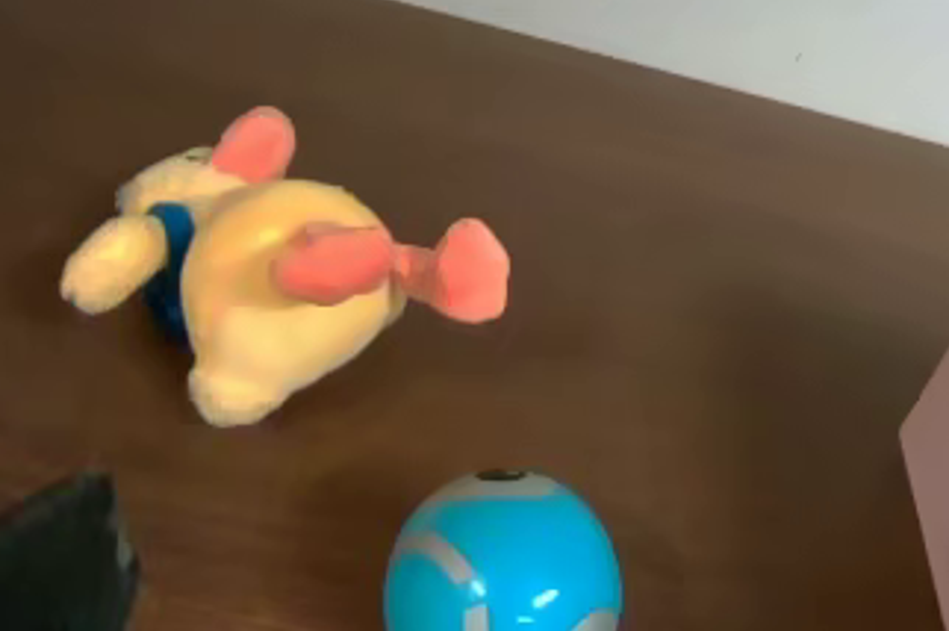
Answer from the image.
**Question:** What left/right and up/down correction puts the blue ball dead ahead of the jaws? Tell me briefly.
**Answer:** Move the gripper 0.8 inches left and 4.0 inches down.

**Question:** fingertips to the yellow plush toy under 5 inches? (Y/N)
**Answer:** N.

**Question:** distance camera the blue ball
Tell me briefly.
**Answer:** Estimated at 8.5 inches.

